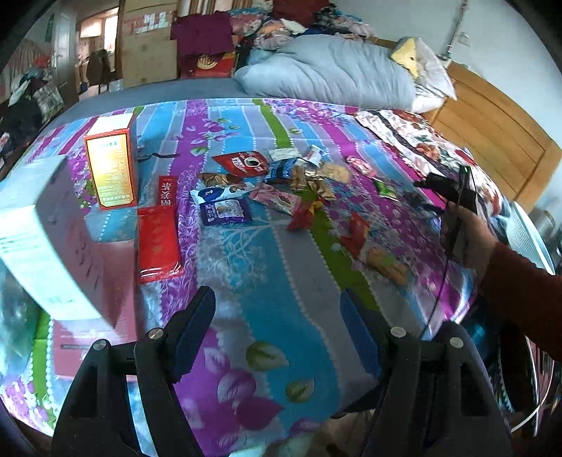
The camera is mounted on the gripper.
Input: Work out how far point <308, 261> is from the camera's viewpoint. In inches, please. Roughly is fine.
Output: about 12 in
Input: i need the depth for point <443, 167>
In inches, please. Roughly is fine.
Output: about 22 in
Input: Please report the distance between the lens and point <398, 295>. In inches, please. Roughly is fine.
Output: about 11 in
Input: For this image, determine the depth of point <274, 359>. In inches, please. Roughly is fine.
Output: about 8 in
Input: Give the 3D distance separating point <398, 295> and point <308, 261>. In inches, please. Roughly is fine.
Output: about 6 in
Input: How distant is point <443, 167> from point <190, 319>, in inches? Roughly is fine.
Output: about 31 in
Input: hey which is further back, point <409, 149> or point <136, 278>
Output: point <409, 149>
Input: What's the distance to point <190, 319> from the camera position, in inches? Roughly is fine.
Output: about 3 in
